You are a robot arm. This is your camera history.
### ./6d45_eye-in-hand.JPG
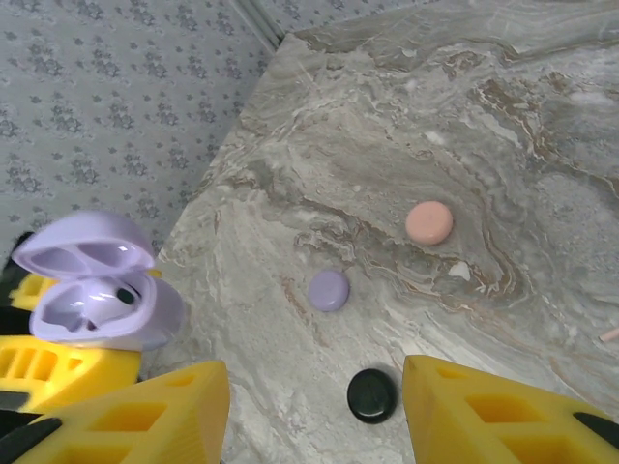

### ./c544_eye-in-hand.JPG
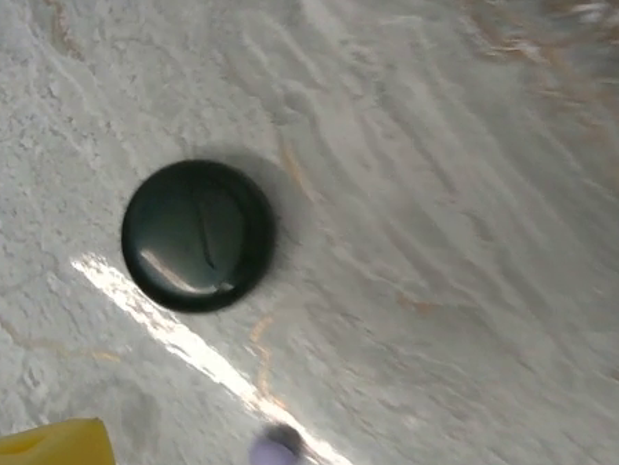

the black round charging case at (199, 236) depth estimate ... 17 cm
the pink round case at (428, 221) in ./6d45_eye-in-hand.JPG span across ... 5 cm
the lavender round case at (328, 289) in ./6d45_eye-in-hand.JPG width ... 5 cm
